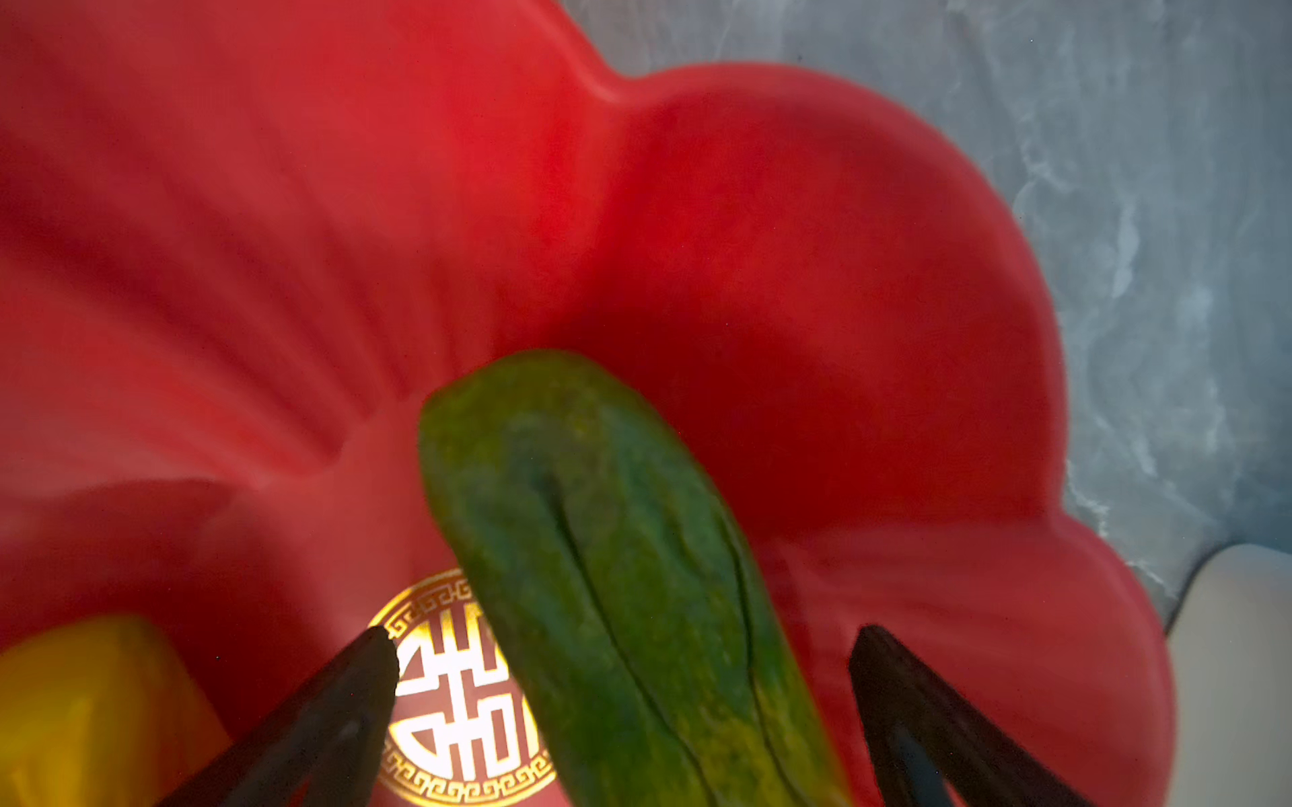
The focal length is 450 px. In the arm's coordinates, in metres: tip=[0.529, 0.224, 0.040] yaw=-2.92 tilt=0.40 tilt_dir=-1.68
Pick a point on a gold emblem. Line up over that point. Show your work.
Gold emblem: pixel (464, 752)
Where the gripper would land: (625, 649)
Offset right in the picture ~ -0.038 m
Offset up in the picture ~ -0.035 m
Picture right, in the arm's axes = (cos(yaw), sin(yaw)) = (cos(-2.92), sin(-2.92)) = (-0.976, -0.220)
Picture up, in the arm's axes = (-sin(yaw), cos(yaw)) = (0.220, -0.976)
Move = offset right * picture right + offset up * picture up = -0.038 * (-0.976, -0.220) + (-0.035) * (0.220, -0.976) = (0.029, 0.043) m
New position = tip + move = (0.529, 0.224) + (0.029, 0.043) = (0.558, 0.267) m
Distance to move = sqrt(0.029**2 + 0.043**2) = 0.052 m
Lined up before the move (within 0.02 m)? 0.052 >= 0.02, so no
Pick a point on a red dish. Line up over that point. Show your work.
Red dish: pixel (325, 200)
Where the gripper would land: (625, 649)
Offset right in the picture ~ -0.049 m
Offset up in the picture ~ 0.080 m
Picture right, in the arm's axes = (cos(yaw), sin(yaw)) = (cos(-2.92), sin(-2.92)) = (-0.976, -0.220)
Picture up, in the arm's axes = (-sin(yaw), cos(yaw)) = (0.220, -0.976)
Move = offset right * picture right + offset up * picture up = -0.049 * (-0.976, -0.220) + 0.080 * (0.220, -0.976) = (0.065, -0.067) m
New position = tip + move = (0.529, 0.224) + (0.065, -0.067) = (0.594, 0.157) m
Distance to move = sqrt(0.065**2 + (-0.067)**2) = 0.093 m
Lined up before the move (within 0.02 m)? 0.093 >= 0.02, so no
